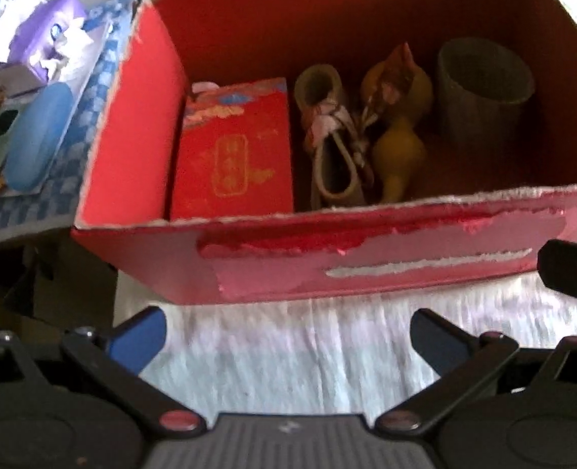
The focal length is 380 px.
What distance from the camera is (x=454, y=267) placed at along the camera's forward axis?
0.205 m

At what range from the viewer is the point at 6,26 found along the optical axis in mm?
377

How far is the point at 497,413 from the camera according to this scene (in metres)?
0.057

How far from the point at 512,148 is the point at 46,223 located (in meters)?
0.449

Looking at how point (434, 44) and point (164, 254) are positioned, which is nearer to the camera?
point (164, 254)

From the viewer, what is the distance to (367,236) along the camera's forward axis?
142 mm

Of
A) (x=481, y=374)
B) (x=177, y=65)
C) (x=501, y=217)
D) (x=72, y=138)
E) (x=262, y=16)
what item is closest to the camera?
(x=481, y=374)

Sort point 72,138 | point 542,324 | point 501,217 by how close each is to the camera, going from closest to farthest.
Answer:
point 501,217
point 542,324
point 72,138

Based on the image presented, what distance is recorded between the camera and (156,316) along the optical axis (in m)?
0.129

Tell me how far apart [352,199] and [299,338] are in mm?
98

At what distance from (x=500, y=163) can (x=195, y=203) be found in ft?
0.783

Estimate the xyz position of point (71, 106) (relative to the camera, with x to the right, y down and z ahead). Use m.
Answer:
(-0.269, -0.155, 0.389)

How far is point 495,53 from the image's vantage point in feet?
0.855

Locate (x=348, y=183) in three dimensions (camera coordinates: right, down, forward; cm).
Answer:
(4.0, -3.4, 24.7)

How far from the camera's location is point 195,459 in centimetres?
4.9

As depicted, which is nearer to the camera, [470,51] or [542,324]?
[542,324]

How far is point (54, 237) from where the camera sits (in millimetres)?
344

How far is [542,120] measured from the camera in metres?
0.239

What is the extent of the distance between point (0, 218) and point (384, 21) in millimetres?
451

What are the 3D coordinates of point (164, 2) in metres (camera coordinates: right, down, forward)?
(-0.091, -0.168, 0.225)

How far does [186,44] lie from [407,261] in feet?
0.774

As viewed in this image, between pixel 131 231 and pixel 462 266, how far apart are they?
0.177 meters

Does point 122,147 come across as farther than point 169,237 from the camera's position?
Yes
